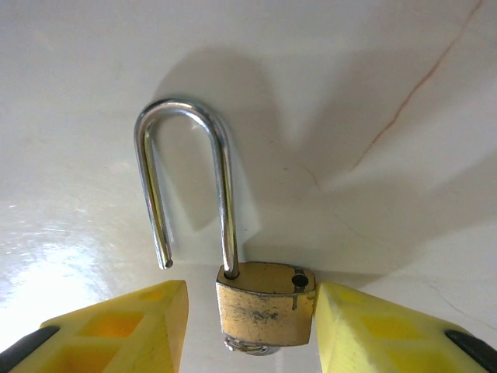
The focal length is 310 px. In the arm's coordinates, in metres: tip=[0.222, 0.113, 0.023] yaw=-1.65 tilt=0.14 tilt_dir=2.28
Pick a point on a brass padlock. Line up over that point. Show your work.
Brass padlock: pixel (265, 313)
Going straight down, the gripper lands at: (251, 295)
Error right in the picture: about 0.004 m
Error up in the picture: about -0.002 m
Picture right, in the arm's axes = (cos(yaw), sin(yaw)) = (cos(-1.65), sin(-1.65)) = (-0.079, -0.997)
Picture up, in the arm's axes = (-sin(yaw), cos(yaw)) = (0.997, -0.079)
Move = error right * picture right + error up * picture up = 0.004 * (-0.079, -0.997) + (-0.002) * (0.997, -0.079) = (-0.002, -0.004) m
New position = tip + move = (0.222, 0.113) + (-0.002, -0.004) = (0.220, 0.109) m
Distance to move = sqrt((-0.002)^2 + (-0.004)^2) = 0.004 m
Lined up already (within 0.02 m)? 0.004 < 0.02, so yes
